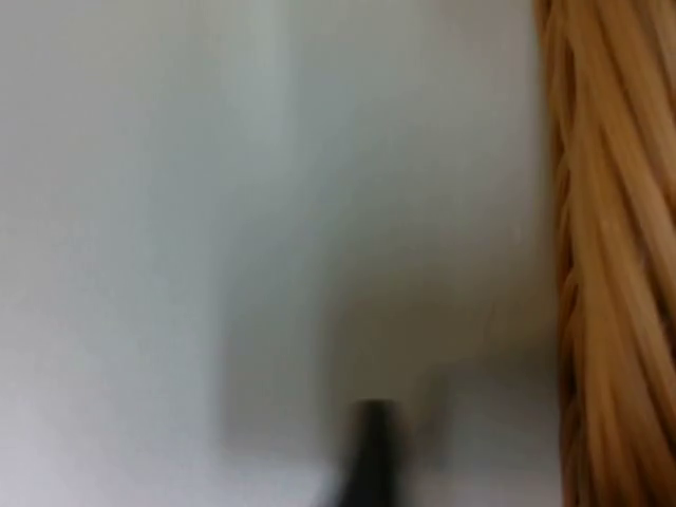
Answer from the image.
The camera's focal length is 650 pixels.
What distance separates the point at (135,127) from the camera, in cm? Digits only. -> 11.5
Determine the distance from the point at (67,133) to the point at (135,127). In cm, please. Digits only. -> 1.2
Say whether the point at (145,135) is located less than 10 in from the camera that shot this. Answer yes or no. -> yes
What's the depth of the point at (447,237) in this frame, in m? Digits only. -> 0.125
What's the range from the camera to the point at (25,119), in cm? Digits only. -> 11.3
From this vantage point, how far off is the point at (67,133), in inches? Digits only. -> 4.5
